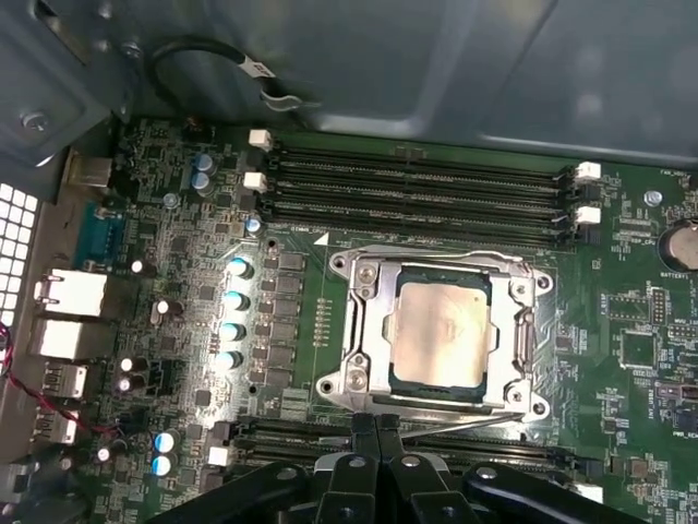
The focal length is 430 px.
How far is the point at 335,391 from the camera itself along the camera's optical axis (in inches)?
7.44

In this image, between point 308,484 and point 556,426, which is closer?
point 308,484

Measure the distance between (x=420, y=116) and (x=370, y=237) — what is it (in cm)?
5.9

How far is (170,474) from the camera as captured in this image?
0.605 feet

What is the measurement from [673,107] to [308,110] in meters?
0.15

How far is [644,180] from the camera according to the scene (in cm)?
20.7

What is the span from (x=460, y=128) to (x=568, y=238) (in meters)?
0.07

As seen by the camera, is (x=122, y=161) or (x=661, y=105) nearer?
(x=661, y=105)

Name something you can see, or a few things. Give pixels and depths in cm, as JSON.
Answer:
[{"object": "cpu cover", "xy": [372, 318], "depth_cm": 19.0}, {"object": "green motherboard", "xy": [165, 217], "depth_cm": 20.2}]

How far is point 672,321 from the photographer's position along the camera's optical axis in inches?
7.75

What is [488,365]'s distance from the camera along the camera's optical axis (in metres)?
0.19

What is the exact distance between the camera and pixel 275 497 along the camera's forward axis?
0.10 meters

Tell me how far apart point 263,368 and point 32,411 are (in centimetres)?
9.2

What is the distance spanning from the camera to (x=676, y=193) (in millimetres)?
206

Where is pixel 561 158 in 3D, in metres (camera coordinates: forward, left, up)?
(0.206, -0.103, 0.052)

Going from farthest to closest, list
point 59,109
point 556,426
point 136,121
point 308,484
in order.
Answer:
1. point 136,121
2. point 556,426
3. point 59,109
4. point 308,484

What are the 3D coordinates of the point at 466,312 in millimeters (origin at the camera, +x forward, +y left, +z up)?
(188, -52, -20)

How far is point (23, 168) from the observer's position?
0.15 metres
